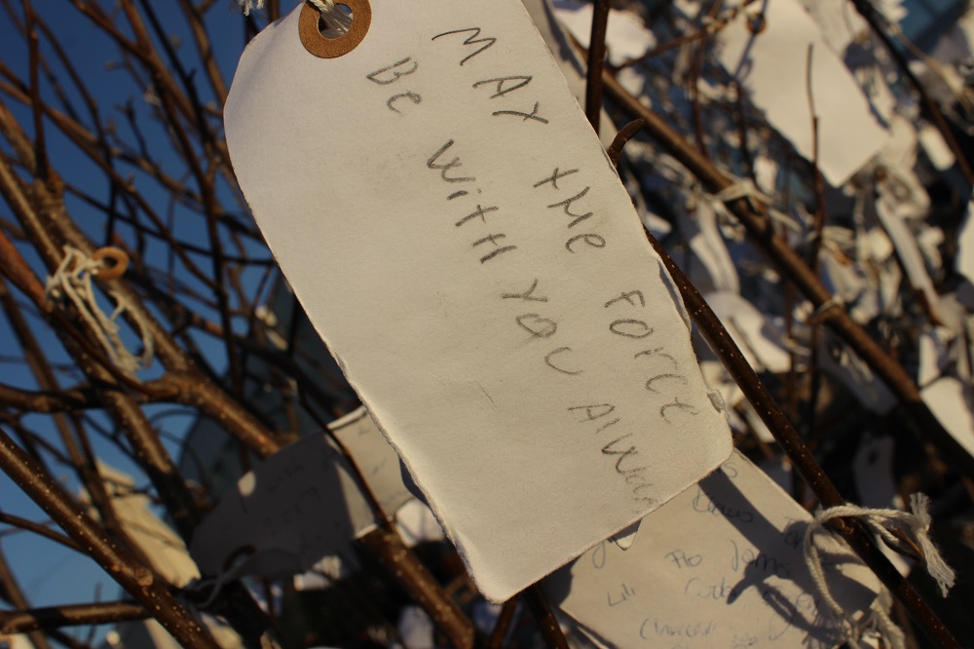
approx. length of the knotted string at pixel <93, 314> ... 0.05 meters
the knotted string at pixel <93, 314> z distance from camera ... 0.33 meters
the white string at pixel <879, 528> measured width ... 0.04 meters
spatial distance the white string at pixel <879, 528> to the handwritten note at pixel <301, 504> ... 0.18 meters
farther from camera (the white string at pixel <879, 528> vs the handwritten note at pixel <301, 504>) ... the handwritten note
